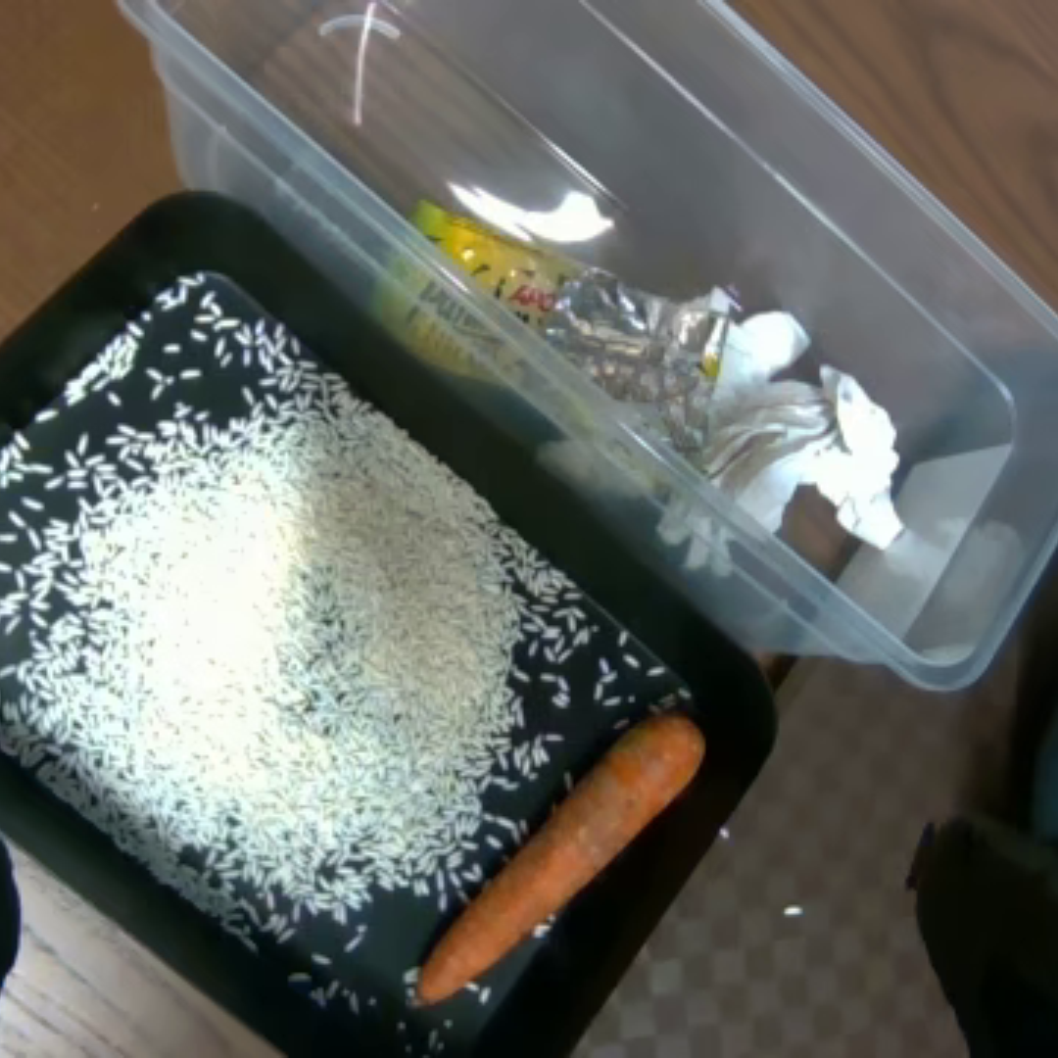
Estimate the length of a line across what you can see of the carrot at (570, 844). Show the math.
True size ≈ 12.8 cm
Edge pixels: (417, 999), (691, 724)
Apparent size = √((691 − 417)² + (999 − 724)²) = 388 px
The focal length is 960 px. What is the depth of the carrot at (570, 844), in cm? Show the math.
Distance = focal length × true size / apparent size = 960 × 12.8 / 388 = 31.7 cm
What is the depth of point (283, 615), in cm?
32.5
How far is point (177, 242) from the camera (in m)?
0.322
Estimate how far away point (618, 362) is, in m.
0.336
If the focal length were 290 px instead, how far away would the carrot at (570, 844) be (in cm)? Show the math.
Distance = focal length × true size / apparent size = 290 × 12.8 / 388 = 9.6 cm
